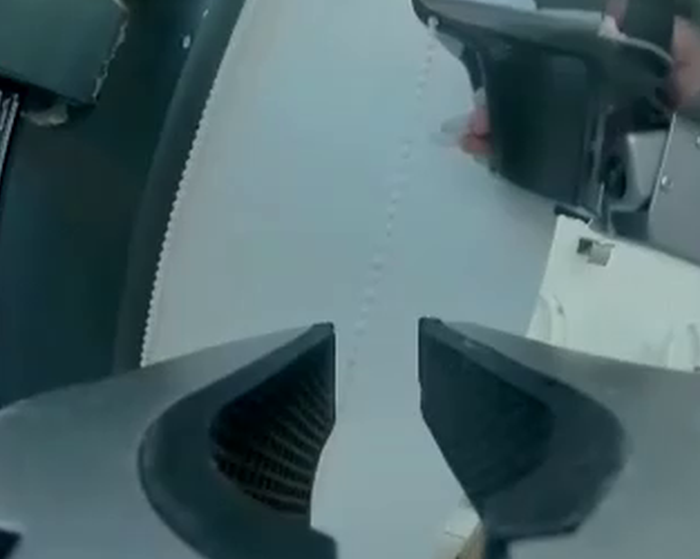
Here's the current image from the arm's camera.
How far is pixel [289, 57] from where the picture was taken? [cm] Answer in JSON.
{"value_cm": 17.0}
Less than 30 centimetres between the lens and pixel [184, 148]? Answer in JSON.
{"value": true}
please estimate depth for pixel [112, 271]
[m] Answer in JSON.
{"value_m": 0.181}
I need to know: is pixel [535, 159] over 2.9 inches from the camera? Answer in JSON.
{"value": true}
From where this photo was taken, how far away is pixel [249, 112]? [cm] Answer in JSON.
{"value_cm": 18.1}
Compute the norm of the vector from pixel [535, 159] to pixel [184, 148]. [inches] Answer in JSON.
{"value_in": 7.5}
